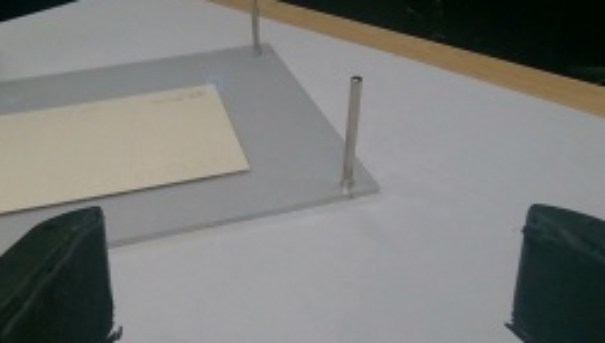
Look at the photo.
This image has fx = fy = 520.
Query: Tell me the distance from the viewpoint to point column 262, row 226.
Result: Maybe 0.28 m.
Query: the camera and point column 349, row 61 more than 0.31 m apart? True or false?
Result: True
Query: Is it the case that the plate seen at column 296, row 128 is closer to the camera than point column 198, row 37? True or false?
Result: True
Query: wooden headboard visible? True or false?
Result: False
